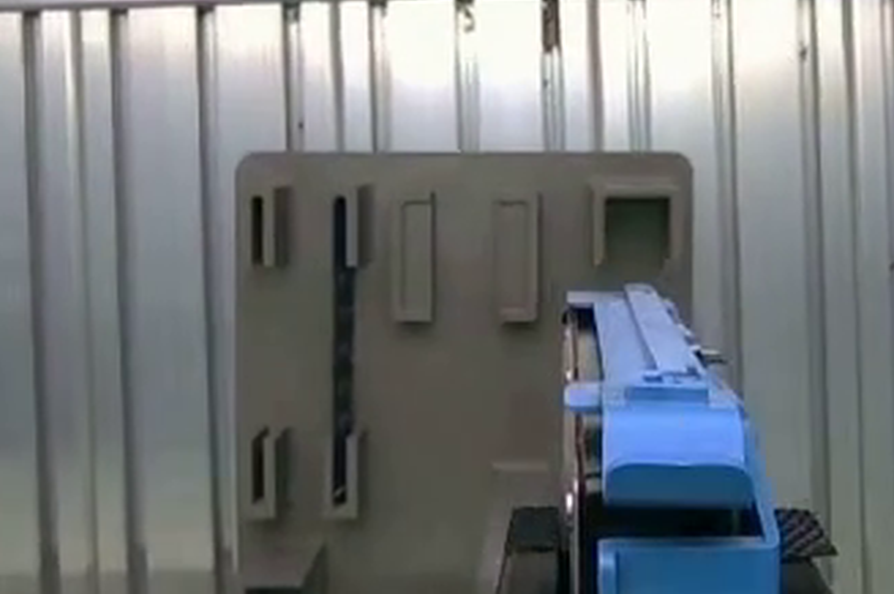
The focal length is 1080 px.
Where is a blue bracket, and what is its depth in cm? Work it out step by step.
Location: (685, 589)
Endpoints: (604, 539), (775, 523)
Size in pixels = √((775 − 604)² + (539 − 523)²) = 172 px
True size ≈ 2.0 cm
Depth = focal length × true size / size in pixels = 1080 × 2.0 / 172 = 12.6 cm
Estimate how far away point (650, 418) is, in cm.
13.3
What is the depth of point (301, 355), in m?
0.491
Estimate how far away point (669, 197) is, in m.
0.476
